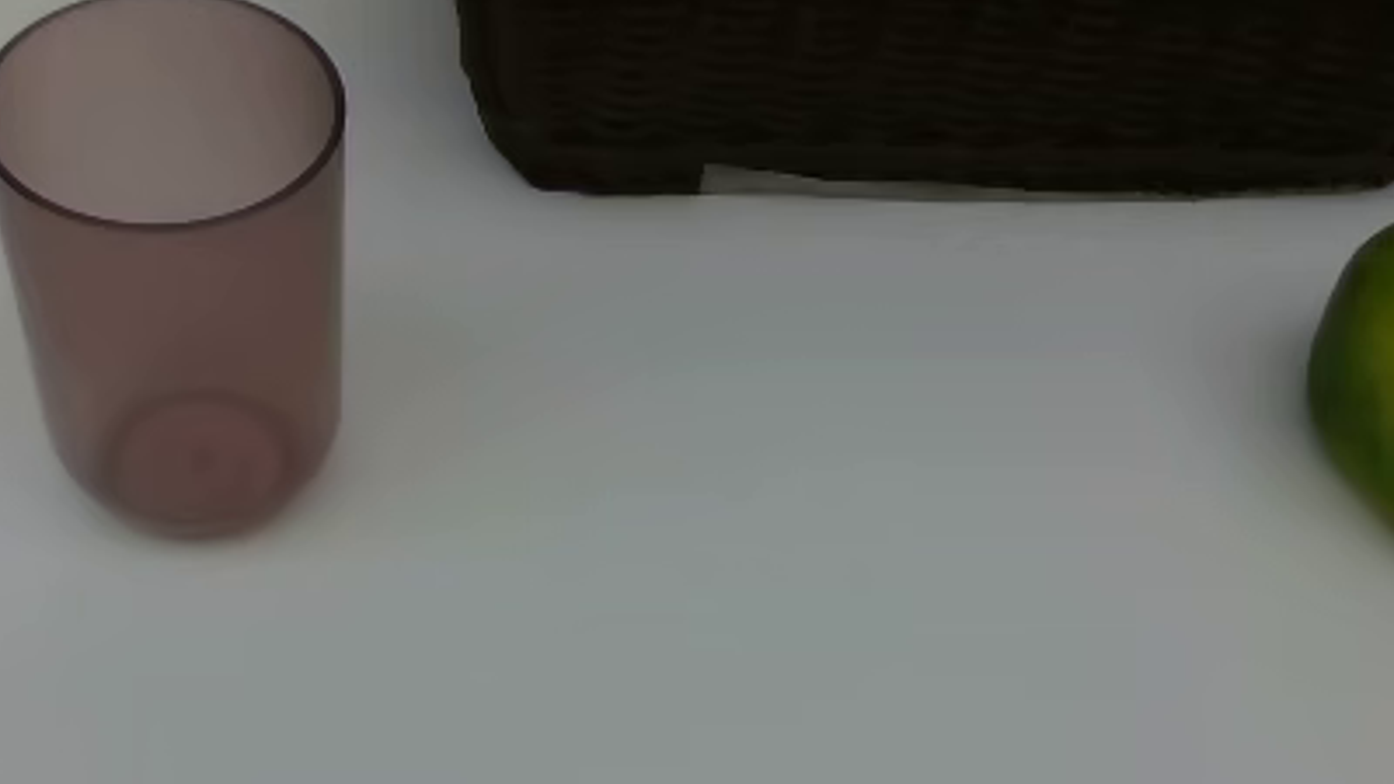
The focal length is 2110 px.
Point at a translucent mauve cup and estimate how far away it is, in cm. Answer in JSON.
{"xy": [162, 130], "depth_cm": 43.8}
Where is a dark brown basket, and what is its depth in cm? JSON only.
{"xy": [1190, 1], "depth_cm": 47.4}
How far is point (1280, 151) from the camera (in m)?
0.522
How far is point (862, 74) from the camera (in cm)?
49.3
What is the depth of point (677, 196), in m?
0.533
